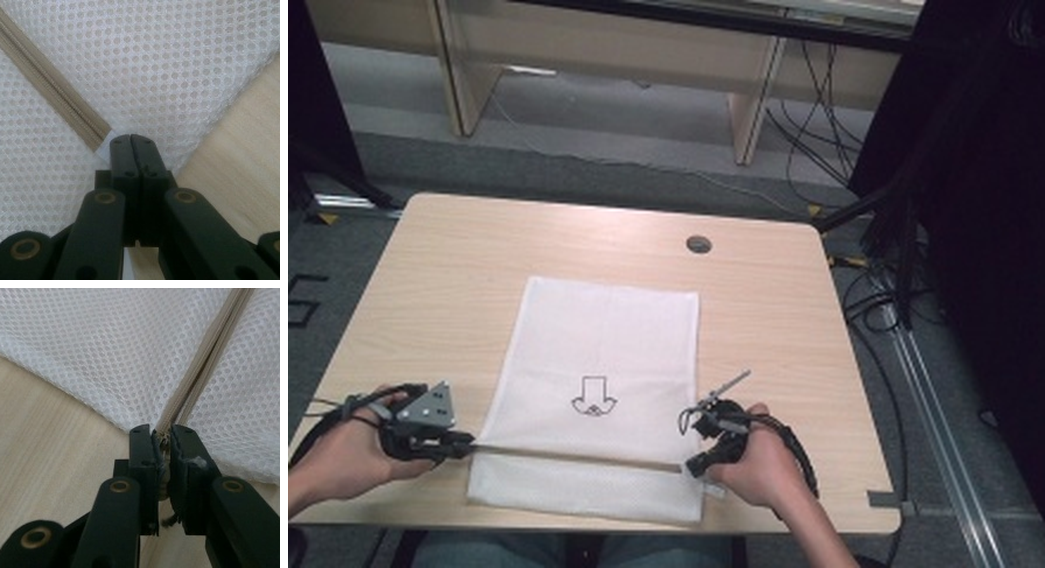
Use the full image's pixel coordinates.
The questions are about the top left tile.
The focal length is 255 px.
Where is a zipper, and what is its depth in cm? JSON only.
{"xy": [35, 70], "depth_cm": 12.3}
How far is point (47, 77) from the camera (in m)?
0.121
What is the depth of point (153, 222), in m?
0.073
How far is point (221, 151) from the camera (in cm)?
10.7
